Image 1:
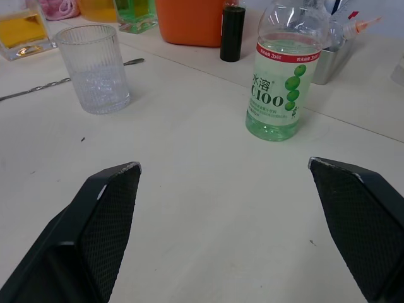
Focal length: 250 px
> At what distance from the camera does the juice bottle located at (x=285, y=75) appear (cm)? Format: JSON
{"value_cm": 24.4}
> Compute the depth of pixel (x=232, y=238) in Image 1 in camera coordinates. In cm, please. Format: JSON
{"value_cm": 20.4}
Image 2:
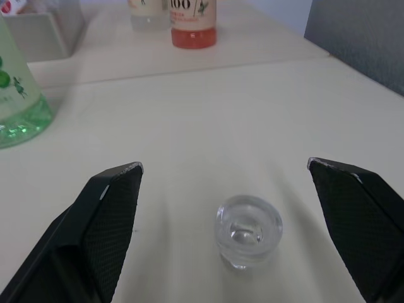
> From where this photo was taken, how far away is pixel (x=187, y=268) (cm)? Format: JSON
{"value_cm": 11.9}
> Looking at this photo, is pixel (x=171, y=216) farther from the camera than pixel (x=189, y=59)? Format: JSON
{"value": false}
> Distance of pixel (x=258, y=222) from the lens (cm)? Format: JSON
{"value_cm": 13.4}
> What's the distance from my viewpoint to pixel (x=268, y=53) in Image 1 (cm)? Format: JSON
{"value_cm": 24.5}
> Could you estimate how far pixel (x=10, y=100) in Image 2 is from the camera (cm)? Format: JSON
{"value_cm": 17.1}
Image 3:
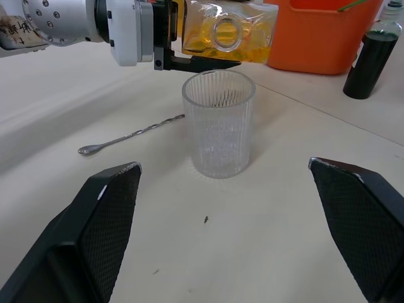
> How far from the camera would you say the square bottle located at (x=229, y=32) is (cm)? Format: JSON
{"value_cm": 21.9}
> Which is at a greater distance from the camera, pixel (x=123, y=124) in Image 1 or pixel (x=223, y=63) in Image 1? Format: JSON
{"value": "pixel (x=223, y=63) in Image 1"}
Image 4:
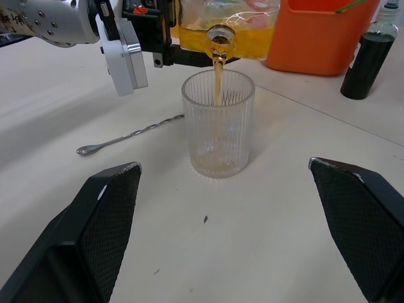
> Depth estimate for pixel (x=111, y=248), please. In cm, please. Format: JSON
{"value_cm": 7.2}
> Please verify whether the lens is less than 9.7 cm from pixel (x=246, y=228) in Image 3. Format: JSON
{"value": false}
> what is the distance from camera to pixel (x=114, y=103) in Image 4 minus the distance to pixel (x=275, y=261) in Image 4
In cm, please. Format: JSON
{"value_cm": 18.1}
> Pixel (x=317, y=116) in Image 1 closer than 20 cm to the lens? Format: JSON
{"value": false}
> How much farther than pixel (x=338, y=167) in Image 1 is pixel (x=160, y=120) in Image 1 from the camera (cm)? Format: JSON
{"value_cm": 24.1}
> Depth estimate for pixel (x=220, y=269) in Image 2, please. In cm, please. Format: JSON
{"value_cm": 11.8}
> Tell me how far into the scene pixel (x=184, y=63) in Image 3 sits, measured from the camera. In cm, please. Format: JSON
{"value_cm": 25.2}
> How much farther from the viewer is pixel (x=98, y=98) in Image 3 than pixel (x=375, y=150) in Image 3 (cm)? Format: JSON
{"value_cm": 11.0}
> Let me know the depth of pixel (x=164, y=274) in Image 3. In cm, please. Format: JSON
{"value_cm": 20.2}
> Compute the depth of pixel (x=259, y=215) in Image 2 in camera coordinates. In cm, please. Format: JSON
{"value_cm": 13.7}
